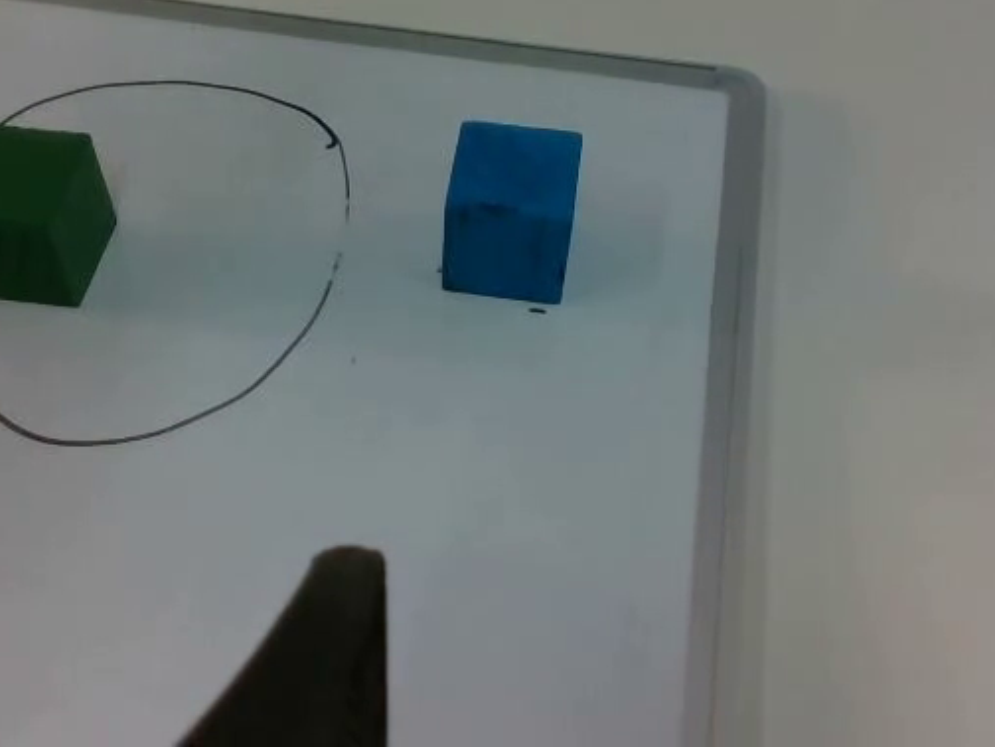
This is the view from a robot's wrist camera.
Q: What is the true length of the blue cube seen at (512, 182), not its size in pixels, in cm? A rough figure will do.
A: 7
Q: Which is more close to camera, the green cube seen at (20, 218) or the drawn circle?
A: green cube
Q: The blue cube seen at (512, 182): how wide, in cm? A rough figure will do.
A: 5
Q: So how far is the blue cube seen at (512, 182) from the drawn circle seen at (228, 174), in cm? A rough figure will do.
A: 14
